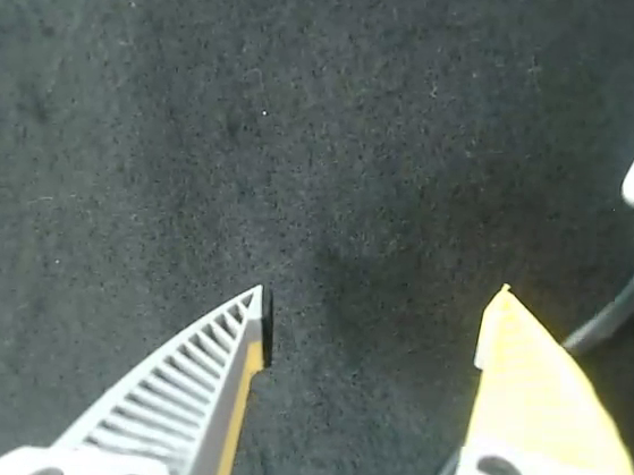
Operator: Please report the distance between the lens and the spot at pixel 501,357. (Unit: millimetres)
Robot: About 104 millimetres.
Operator: does the camera sit more than 100 millimetres from the spot at pixel 412,375
(yes/no)
Robot: Yes.
Operator: Tell me: the spot at pixel 319,390 or the spot at pixel 75,44, which is nearer the camera?
Robot: The spot at pixel 319,390.
Operator: What's the 3D distance the spot at pixel 412,375 to the spot at pixel 427,311, in millimetres?
Robot: About 20 millimetres.
Operator: How far is the spot at pixel 235,346 to the spot at pixel 319,390, in millimetres?
Robot: About 65 millimetres.
Operator: Between the spot at pixel 75,44 and the spot at pixel 272,247, what's the distance, in millimetres?
Robot: About 113 millimetres.
